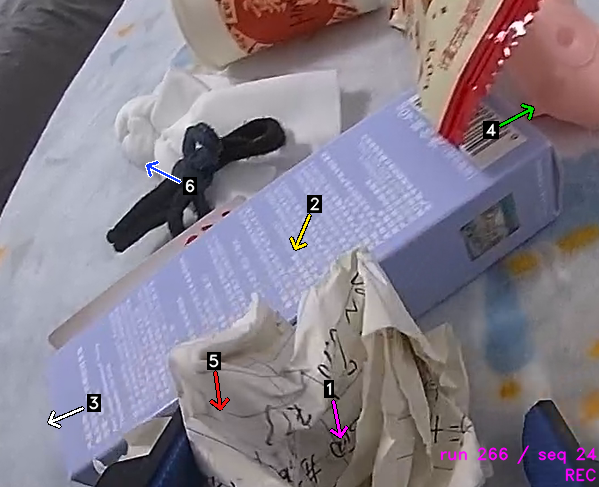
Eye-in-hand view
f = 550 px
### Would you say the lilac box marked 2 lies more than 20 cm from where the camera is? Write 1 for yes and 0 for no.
0

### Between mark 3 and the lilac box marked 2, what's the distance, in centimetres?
About 13.0 cm apart.

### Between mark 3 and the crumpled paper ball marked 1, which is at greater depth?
Mark 3 is further away.

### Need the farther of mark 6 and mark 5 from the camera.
mark 6

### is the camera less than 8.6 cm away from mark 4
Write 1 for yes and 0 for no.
0

